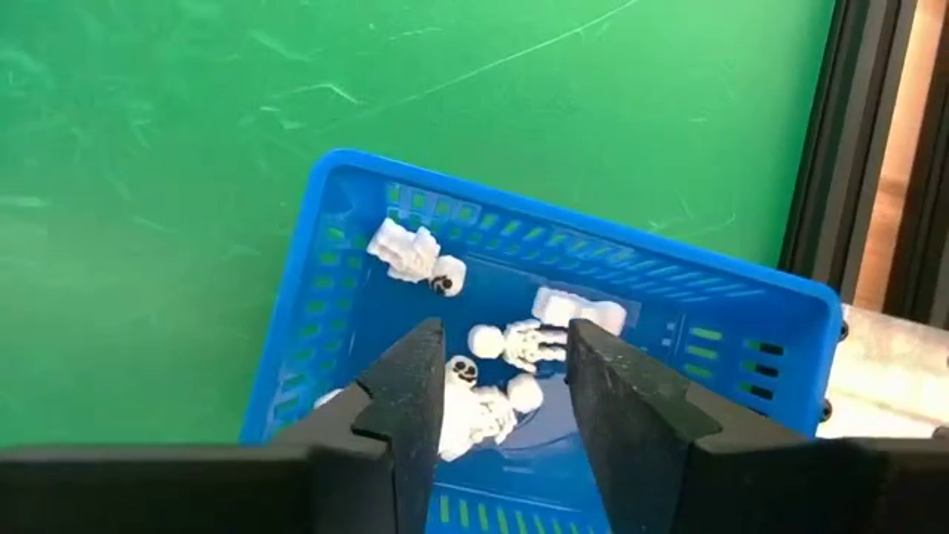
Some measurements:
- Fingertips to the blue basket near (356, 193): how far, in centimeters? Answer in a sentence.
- The distance separating the blue basket near (356, 193) from the fingertips is 6.4 cm.
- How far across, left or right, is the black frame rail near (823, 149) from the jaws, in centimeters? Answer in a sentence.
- The left/right gap between the gripper fingers and the black frame rail near (823, 149) measures 13.0 cm right.
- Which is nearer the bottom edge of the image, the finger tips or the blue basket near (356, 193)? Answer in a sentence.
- The finger tips are closer to the bottom edge than the blue basket near (356, 193).
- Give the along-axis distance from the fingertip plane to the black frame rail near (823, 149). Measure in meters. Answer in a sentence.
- Depth-wise, along the approach, the black frame rail near (823, 149) lies in front of the fingers by 0.102 m.
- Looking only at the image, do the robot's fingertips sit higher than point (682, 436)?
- Yes.
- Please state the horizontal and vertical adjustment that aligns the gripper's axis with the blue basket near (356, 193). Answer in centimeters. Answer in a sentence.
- To center the blue basket near (356, 193) on the tool axis, the gripper moves 4.4 cm left and 2.6 cm up.
